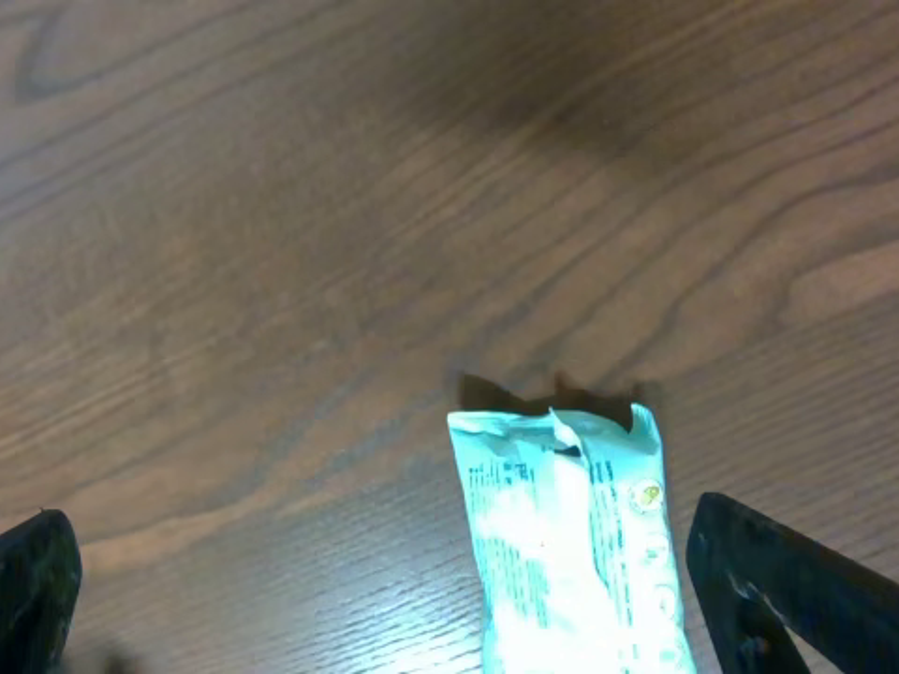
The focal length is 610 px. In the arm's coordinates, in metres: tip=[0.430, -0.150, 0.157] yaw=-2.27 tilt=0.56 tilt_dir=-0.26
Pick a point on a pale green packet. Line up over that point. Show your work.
Pale green packet: at (564, 476)
Going straight down, the gripper lands at: (468, 450)
Gap right in the picture ≈ 0.036 m
Gap up in the picture ≈ -0.008 m
Picture right, in the arm's axes = (cos(yaw), sin(yaw)) = (cos(-2.27), sin(-2.27)) = (-0.644, -0.765)
Picture up, in the arm's axes = (-sin(yaw), cos(yaw)) = (0.765, -0.644)
Move = gap right × picture right + gap up × picture up = 0.036 × (-0.644, -0.765) + (-0.008) × (0.765, -0.644) = (-0.029, -0.022) m
New position = tip + move = (0.430, -0.150) + (-0.029, -0.022) = (0.401, -0.172) m
Length of the move = √((-0.029)² + (-0.022)²) = 0.036 m
Lined up to begin with (within 0.02 m)? 0.036 ≥ 0.02, so no
